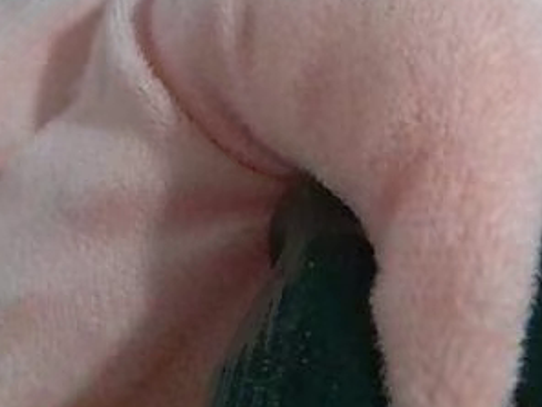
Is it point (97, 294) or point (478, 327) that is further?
point (97, 294)

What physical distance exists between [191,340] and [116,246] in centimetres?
1.6

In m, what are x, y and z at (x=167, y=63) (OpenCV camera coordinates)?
(-0.014, -0.019, 0.101)

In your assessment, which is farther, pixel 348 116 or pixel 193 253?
pixel 193 253

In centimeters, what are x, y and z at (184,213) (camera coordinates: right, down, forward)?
(-1.1, 0.1, 10.2)

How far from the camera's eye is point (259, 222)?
0.328 feet

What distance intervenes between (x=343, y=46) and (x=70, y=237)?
5.2 cm

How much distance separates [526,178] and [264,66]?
0.112 ft

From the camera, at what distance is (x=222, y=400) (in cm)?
6.4

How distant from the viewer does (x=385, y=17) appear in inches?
2.69

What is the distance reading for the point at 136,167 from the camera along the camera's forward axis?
0.342 ft

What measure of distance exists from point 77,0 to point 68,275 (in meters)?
0.06

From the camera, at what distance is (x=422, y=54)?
65 millimetres

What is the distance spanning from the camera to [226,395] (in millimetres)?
64

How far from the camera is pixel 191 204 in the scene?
102 millimetres

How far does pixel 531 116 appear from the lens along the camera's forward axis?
2.45 inches

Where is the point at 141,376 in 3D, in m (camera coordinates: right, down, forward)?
(-0.016, 0.022, 0.099)

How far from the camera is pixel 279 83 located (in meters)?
0.08
